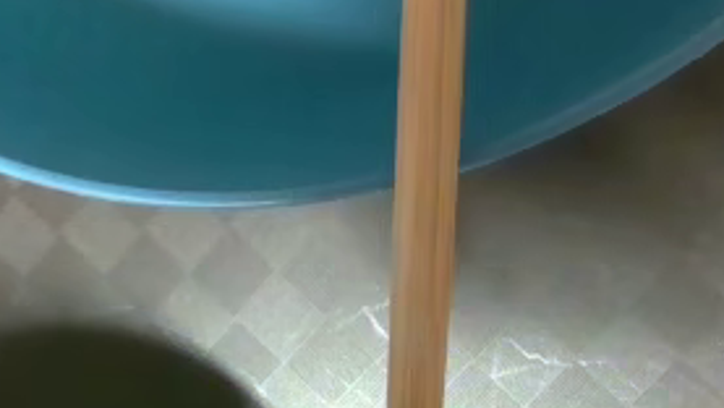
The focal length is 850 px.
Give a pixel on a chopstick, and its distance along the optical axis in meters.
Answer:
(432, 155), 0.095 meters

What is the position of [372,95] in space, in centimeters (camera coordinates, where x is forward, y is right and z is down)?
(13.6, 0.1, -1.7)

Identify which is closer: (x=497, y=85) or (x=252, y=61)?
(x=497, y=85)

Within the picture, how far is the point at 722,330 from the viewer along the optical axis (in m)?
0.146

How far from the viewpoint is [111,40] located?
0.145 m

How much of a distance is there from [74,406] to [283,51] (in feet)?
0.274

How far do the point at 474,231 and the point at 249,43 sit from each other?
0.052 m

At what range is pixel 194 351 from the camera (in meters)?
0.163

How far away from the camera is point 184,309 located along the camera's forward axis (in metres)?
0.163

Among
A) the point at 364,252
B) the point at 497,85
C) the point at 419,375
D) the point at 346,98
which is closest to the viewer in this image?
the point at 419,375

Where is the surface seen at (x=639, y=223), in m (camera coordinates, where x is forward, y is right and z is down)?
(0.148, 0.047, 0.003)

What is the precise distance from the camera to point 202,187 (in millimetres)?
111

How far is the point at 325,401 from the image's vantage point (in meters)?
0.159

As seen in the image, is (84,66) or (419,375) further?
(84,66)

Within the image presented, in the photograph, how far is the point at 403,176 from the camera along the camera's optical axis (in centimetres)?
9.6

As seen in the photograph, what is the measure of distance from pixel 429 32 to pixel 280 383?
86 mm

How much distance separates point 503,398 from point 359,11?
74 millimetres

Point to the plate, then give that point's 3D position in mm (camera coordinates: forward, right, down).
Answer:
(152, 24), at (151, -37, -32)

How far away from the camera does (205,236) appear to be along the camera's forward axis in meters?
0.161
